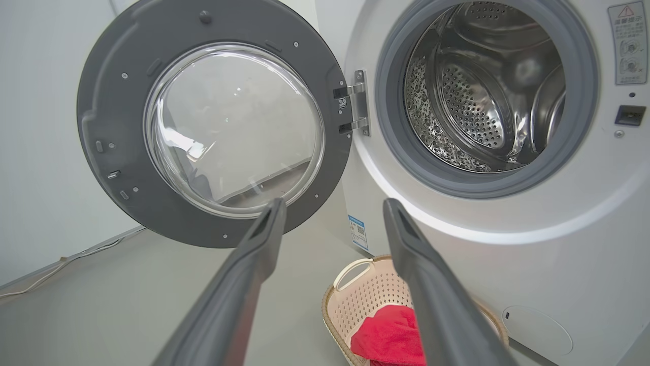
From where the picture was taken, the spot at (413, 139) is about 50.6 cm away.
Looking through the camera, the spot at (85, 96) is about 32.8 cm away.
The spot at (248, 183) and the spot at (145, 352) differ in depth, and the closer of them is the spot at (248, 183).
